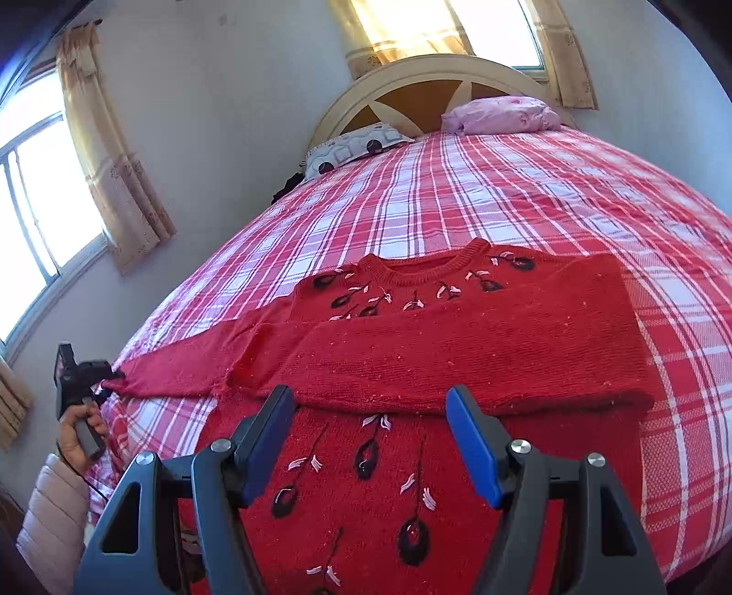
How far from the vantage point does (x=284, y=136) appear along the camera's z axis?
170.6 centimetres

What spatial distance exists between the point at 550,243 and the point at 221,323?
19.10 inches

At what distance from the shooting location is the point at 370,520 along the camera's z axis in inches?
5.56

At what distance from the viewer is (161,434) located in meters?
0.262

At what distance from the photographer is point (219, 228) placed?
1663 mm

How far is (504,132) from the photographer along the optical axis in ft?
3.191

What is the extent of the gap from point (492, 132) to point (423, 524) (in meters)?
1.392

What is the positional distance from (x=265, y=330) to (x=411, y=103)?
1751mm

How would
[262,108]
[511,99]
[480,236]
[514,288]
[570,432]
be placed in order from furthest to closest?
[262,108]
[511,99]
[480,236]
[514,288]
[570,432]

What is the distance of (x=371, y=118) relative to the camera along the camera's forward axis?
4.935ft

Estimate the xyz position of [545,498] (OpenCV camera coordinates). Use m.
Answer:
(0.045, 0.046, 0.050)

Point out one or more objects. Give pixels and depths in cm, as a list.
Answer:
- red knit sweater [457, 348]: 21.7 cm
- headboard [412, 78]: 125.0 cm
- pink pillow [503, 114]: 95.9 cm
- patterned pillow [352, 148]: 126.6 cm

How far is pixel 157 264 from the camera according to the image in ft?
4.095

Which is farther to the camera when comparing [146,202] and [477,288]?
[146,202]

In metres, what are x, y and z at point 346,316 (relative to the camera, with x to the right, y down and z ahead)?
(-0.025, 0.000, 0.310)

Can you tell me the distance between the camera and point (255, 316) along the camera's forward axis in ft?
1.233

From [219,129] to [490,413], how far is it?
2.401 metres

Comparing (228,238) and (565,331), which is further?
(228,238)
